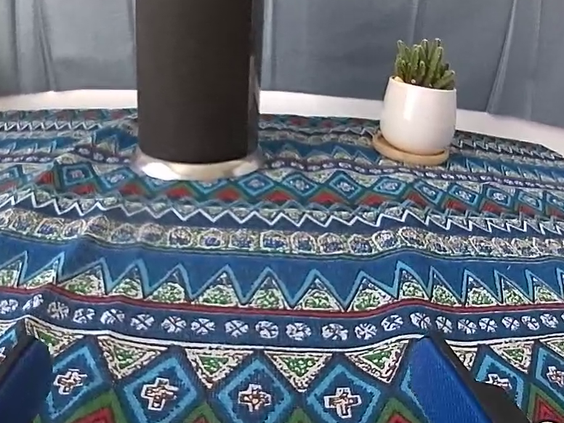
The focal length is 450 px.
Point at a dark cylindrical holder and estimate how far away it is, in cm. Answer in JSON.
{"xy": [199, 23], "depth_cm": 31.1}
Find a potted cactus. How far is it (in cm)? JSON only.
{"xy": [417, 122], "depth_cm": 39.8}
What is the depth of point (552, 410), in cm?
14.3
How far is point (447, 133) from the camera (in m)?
0.401
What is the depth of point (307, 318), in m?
0.210
